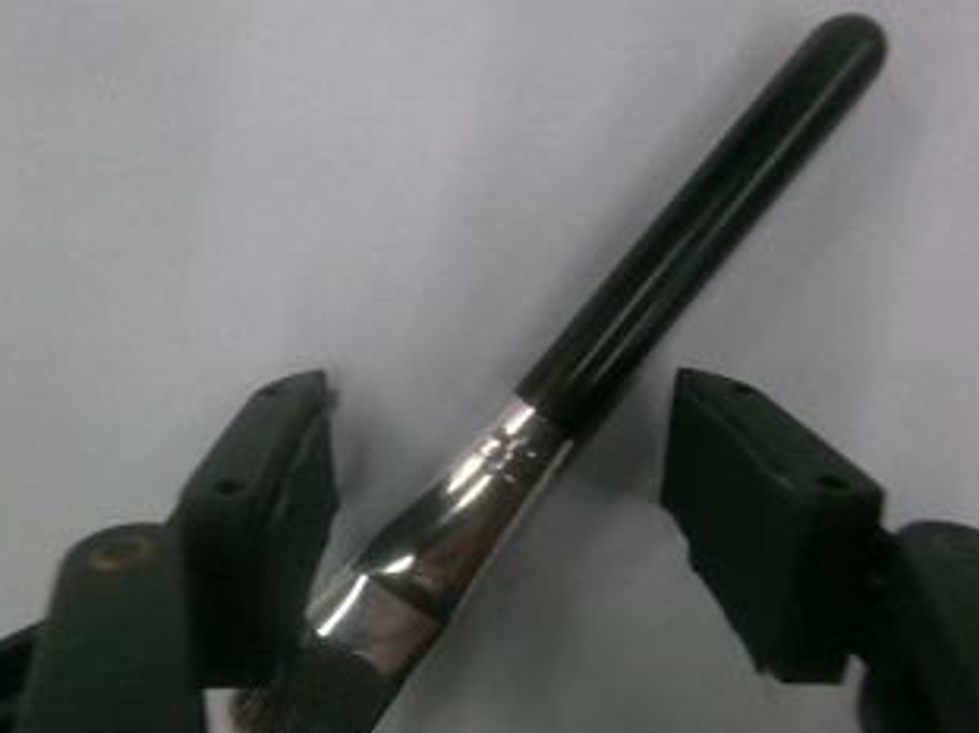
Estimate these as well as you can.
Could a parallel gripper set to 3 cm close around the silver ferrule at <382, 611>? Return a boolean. true
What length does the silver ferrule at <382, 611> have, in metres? about 0.041 m
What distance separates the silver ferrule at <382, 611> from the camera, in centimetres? about 9.4 cm
